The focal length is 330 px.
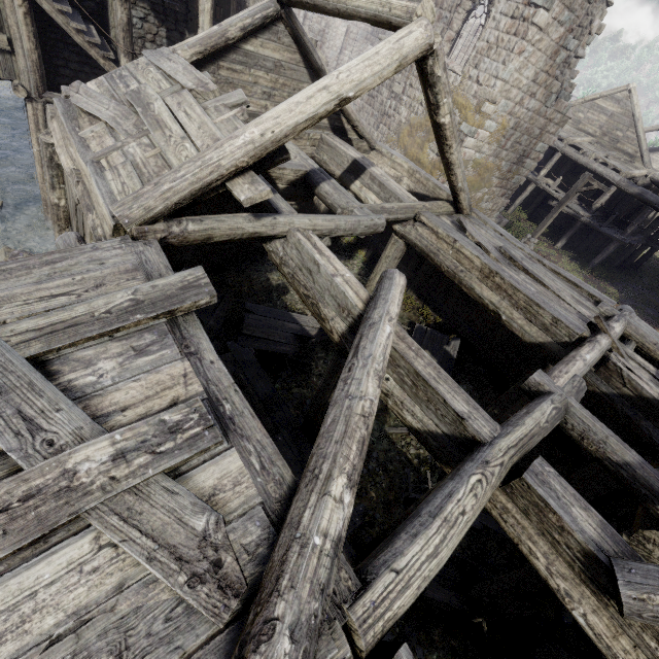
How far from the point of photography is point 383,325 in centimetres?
388

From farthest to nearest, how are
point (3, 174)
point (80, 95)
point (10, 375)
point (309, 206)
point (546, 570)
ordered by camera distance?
point (3, 174) → point (309, 206) → point (80, 95) → point (546, 570) → point (10, 375)

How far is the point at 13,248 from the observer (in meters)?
10.7

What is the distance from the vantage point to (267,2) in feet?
24.1

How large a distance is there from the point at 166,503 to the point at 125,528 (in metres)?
0.26

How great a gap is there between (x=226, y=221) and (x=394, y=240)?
507cm

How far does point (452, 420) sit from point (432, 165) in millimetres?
15154

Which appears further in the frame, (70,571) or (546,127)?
(546,127)

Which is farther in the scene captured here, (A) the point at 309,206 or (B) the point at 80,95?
(A) the point at 309,206

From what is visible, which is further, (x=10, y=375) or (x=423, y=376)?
(x=423, y=376)

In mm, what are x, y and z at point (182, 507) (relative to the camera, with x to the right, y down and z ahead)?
(-1034, 1252, 2322)

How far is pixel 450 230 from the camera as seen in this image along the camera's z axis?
25.5ft

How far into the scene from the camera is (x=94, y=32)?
31.6ft

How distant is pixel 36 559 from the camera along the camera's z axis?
2064mm

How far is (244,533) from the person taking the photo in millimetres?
2314

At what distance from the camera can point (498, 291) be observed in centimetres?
705

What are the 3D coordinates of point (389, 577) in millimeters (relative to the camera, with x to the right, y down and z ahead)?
(426, 1753, 2332)

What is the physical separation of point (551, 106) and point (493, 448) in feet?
59.1

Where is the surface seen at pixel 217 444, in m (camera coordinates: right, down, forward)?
(-0.89, 0.91, 2.62)

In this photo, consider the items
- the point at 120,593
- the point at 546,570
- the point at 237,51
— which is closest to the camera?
the point at 120,593

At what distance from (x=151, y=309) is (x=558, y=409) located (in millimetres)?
5103

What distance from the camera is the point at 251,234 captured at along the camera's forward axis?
526 cm

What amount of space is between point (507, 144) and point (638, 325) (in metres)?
11.9
